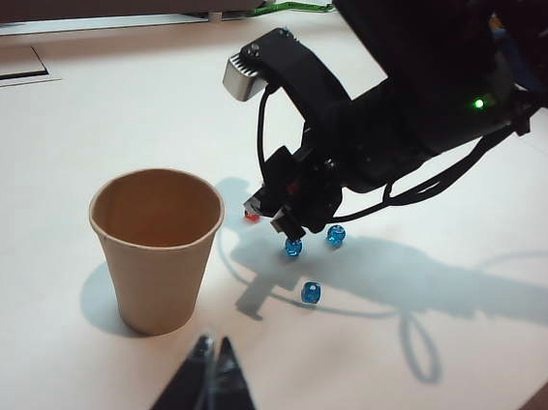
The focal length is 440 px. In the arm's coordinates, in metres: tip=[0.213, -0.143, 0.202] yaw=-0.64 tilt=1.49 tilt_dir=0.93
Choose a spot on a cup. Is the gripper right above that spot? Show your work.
Cup: pixel (157, 217)
Where the gripper would land: below the picture
Offset right in the picture ≈ -0.052 m
Offset up in the picture ≈ 0.178 m
Picture right, in the arm's axes = (cos(yaw), sin(yaw)) = (cos(-0.64), sin(-0.64)) = (0.802, -0.597)
Picture up, in the arm's axes = (-sin(yaw), cos(yaw)) = (0.597, 0.802)
Move = offset right × picture right + offset up × picture up = -0.052 × (0.802, -0.597) + 0.178 × (0.597, 0.802) = (0.065, 0.174) m
Target = tip + move = (0.213, -0.143) + (0.065, 0.174) = (0.278, 0.031) m
Length of the move = √(0.065² + 0.174²) = 0.186 m
Lined up (within 0.02 m)? 0.186 ≥ 0.02, so no
